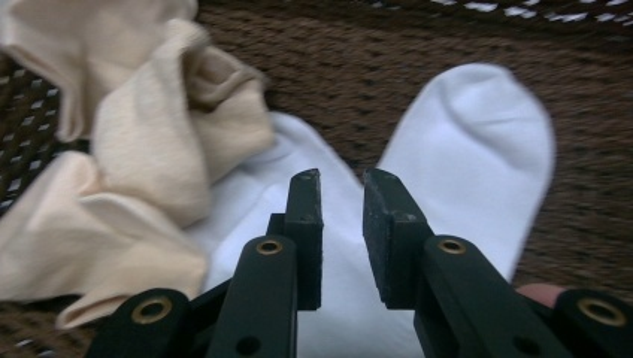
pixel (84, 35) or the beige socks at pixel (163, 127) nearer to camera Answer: beige socks at pixel (163, 127)
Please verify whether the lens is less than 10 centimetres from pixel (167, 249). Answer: No.
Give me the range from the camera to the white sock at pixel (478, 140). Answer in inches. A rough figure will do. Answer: 7
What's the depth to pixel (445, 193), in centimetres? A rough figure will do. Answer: 18
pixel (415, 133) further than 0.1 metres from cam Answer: Yes.
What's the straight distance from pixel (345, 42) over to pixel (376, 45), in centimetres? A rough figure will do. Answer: 2
